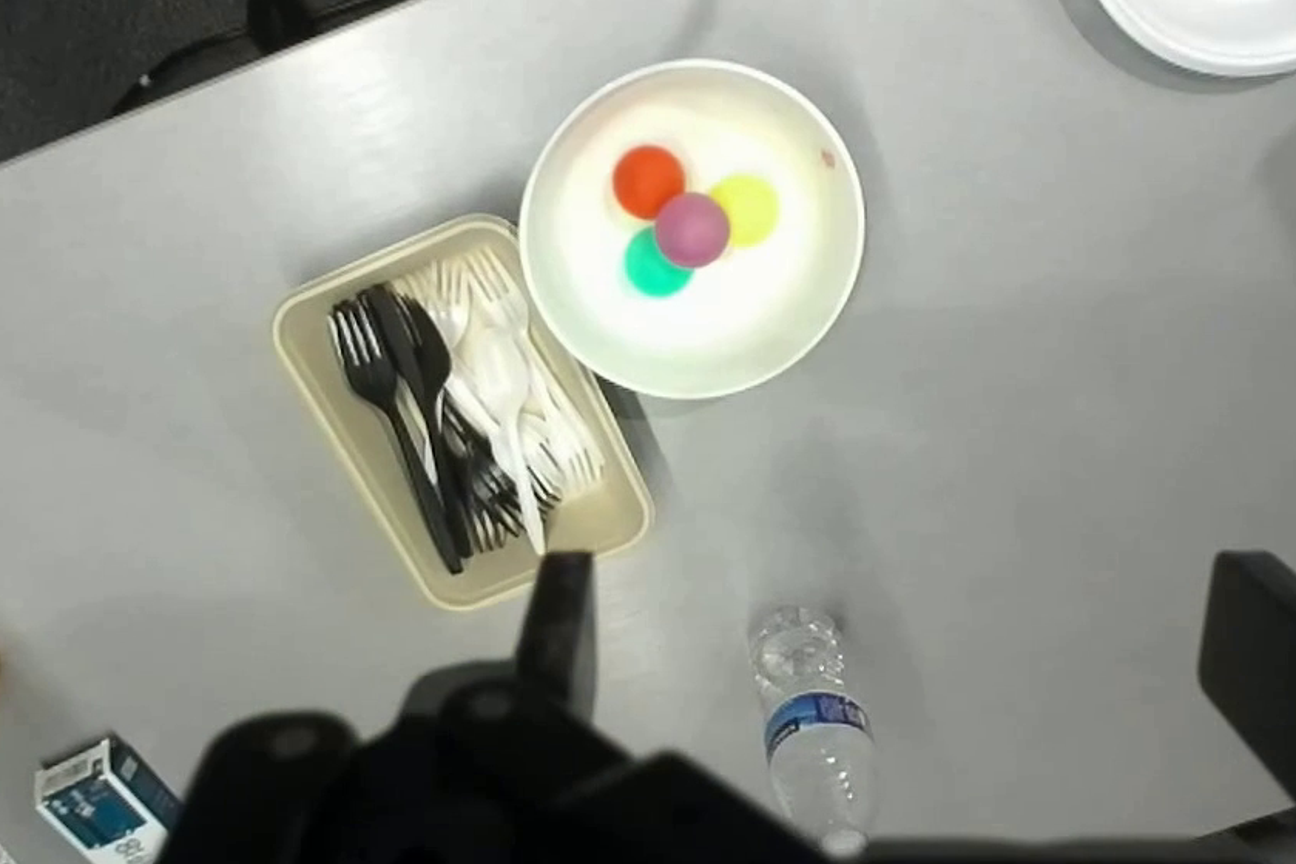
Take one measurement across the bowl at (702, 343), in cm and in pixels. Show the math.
Real size ≈ 18.0 cm
Edge pixels: (520, 229), (863, 229)
Size in pixels = 863 - 520 = 343 px
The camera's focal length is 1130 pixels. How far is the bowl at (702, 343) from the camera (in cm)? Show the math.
Distance = focal length * real size / size in pixels = 1130 * 18.0 / 343 = 59.3 cm
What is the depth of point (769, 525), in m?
0.74
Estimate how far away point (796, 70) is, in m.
0.62
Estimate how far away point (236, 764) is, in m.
0.10
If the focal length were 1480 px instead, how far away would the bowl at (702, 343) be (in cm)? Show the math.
Distance = focal length * real size / size in pixels = 1480 * 18.0 / 343 = 77.7 cm
